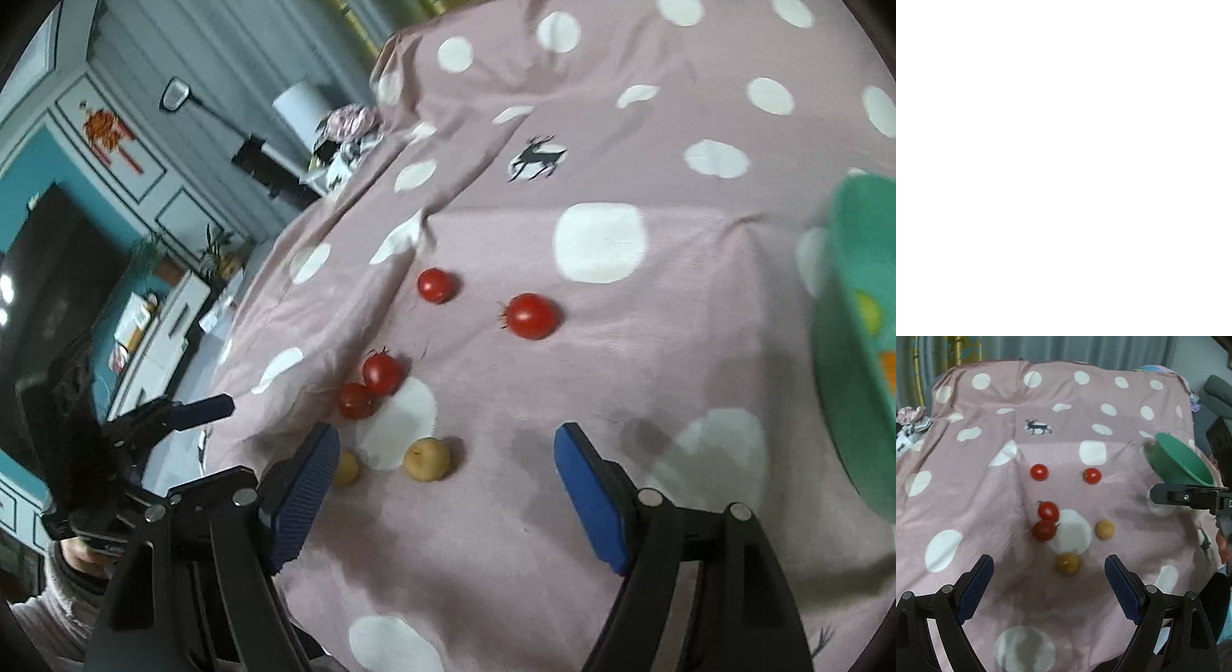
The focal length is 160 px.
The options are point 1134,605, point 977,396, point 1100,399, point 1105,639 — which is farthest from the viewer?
point 1100,399

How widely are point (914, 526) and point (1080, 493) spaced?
28.1cm

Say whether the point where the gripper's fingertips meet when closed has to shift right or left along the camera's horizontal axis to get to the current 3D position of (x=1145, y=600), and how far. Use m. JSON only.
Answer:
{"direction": "right", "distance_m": 0.054}

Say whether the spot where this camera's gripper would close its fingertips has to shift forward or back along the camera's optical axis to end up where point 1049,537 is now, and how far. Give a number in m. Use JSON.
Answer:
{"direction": "forward", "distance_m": 0.062}

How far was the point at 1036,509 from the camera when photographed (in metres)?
0.226

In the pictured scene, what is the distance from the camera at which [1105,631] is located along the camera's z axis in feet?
0.420

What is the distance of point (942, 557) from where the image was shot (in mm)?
149

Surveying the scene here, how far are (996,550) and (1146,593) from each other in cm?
14.7

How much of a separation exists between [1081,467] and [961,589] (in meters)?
0.283

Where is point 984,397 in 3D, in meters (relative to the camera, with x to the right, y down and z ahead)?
(-0.272, -0.388, 0.422)

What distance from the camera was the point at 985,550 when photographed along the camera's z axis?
0.154 metres

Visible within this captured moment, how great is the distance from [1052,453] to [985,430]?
210 millimetres

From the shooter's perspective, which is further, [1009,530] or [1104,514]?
[1104,514]

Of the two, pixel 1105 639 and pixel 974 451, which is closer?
pixel 1105 639

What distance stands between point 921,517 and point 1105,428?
0.518 meters

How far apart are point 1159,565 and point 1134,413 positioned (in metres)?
0.646

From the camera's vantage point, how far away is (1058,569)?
0.552 ft

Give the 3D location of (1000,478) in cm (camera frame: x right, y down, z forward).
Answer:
(-9.6, -4.0, 22.4)

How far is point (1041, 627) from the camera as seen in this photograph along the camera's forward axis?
5.03 inches

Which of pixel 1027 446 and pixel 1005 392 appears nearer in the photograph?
pixel 1027 446

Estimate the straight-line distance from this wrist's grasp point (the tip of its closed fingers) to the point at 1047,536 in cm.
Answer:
6.1

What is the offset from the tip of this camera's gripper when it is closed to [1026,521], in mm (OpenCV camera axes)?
(-32, -21, 57)

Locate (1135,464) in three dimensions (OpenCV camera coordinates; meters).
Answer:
(0.157, -0.086, 0.319)

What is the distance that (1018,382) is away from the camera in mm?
430

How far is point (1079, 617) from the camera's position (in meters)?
0.141

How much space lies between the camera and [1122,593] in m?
0.078

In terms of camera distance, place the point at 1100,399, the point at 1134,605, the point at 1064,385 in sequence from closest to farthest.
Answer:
the point at 1134,605 < the point at 1064,385 < the point at 1100,399
